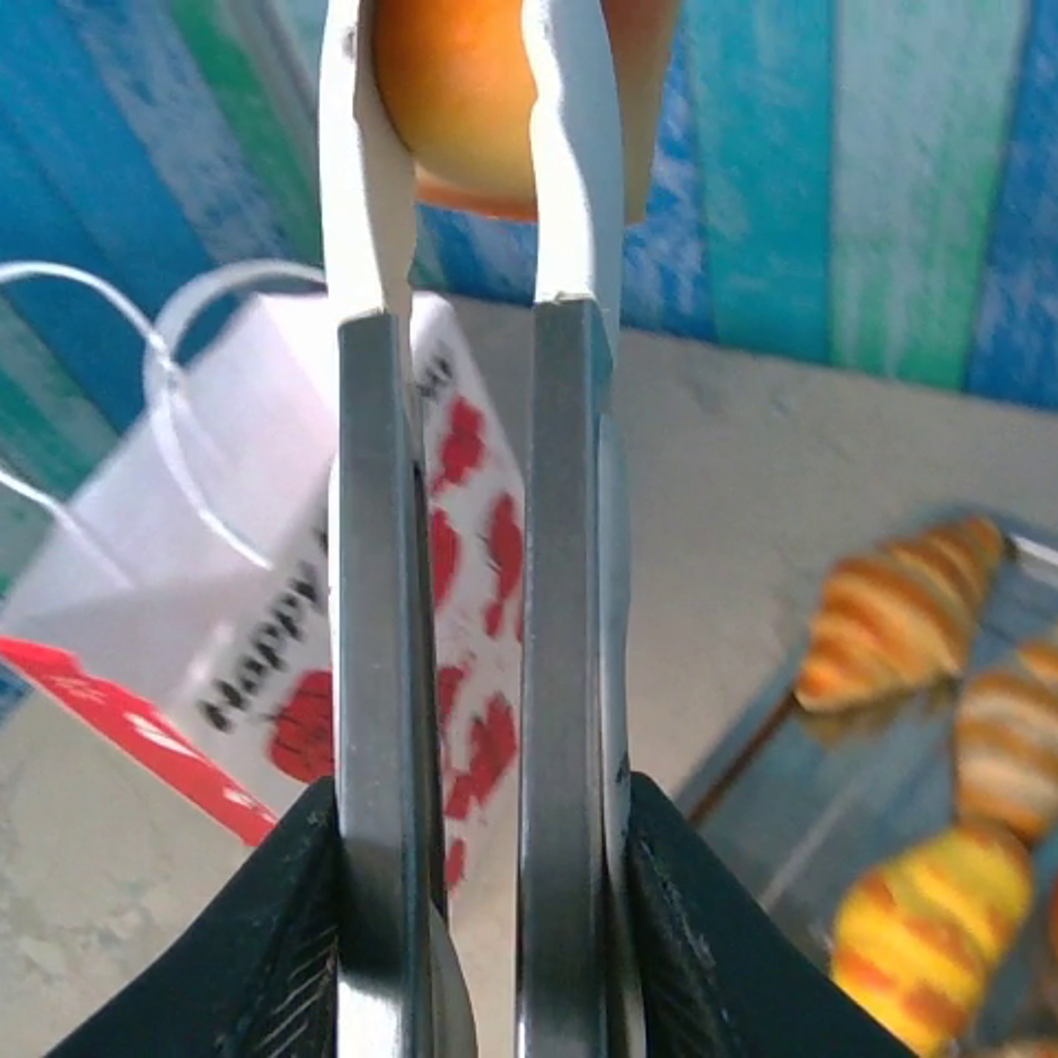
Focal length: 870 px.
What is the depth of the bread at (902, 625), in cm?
45.6
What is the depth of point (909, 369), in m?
0.616
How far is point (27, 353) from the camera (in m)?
0.661
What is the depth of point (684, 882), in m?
0.070
